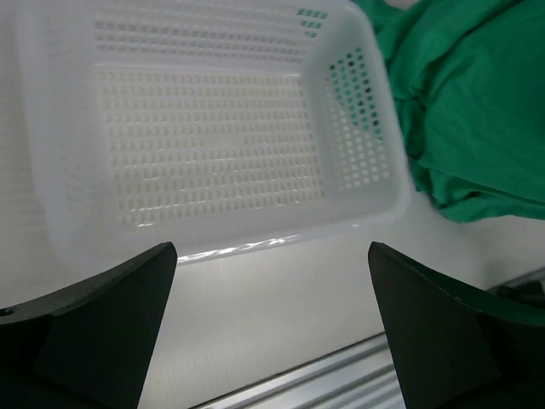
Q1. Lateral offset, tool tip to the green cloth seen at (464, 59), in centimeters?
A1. Probably 24.9 centimeters to the right.

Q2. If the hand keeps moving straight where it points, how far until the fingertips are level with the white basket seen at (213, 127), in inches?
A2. Estimated 9.7 inches.

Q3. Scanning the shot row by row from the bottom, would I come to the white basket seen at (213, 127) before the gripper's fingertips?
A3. No.

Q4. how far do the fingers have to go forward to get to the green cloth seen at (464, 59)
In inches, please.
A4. Looks like 13.5 inches.

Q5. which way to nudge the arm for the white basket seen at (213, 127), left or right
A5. It's left for the white basket seen at (213, 127).

